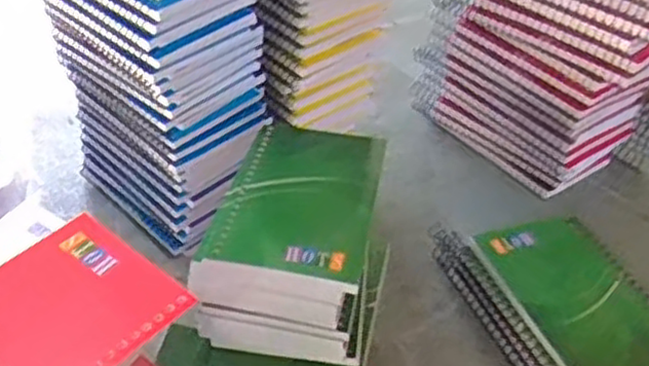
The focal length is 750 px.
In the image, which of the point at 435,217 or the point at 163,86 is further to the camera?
the point at 435,217

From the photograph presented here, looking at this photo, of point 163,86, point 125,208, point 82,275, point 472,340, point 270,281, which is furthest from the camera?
point 125,208

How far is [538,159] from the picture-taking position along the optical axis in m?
0.616

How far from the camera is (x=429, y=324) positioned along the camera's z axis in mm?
525

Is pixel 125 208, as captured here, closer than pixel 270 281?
No

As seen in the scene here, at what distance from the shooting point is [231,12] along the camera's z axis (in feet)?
1.540

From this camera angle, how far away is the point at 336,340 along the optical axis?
0.398m

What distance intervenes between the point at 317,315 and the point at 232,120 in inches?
7.67

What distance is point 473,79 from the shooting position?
0.637 metres

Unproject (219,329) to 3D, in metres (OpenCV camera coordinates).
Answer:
(-0.058, 0.080, 0.407)

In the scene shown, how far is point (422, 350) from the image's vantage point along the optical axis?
1.671 ft

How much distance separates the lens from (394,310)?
20.84 inches

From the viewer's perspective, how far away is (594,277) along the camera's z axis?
524 mm

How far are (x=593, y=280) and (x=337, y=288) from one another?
0.224m

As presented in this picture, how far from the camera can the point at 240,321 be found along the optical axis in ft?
1.320

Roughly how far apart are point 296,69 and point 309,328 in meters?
0.217

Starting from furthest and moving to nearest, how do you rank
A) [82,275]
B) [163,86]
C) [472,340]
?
[472,340]
[163,86]
[82,275]

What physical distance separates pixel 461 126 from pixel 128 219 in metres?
0.300

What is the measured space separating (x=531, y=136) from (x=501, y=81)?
1.92 inches

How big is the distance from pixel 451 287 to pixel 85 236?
29.7cm

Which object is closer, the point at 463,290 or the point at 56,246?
the point at 56,246

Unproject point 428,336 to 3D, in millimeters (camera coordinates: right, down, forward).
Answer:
(68, 102, 517)

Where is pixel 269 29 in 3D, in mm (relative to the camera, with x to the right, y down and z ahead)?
(-41, -113, 542)
